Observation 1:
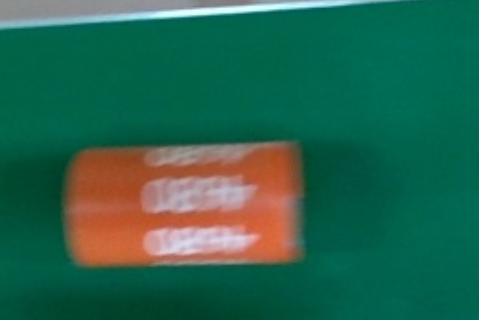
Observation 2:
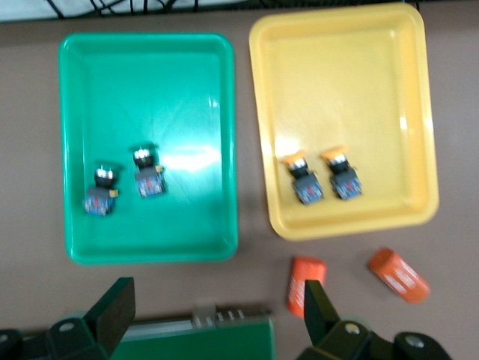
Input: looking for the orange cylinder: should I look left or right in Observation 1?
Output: left
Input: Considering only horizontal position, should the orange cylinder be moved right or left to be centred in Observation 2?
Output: left
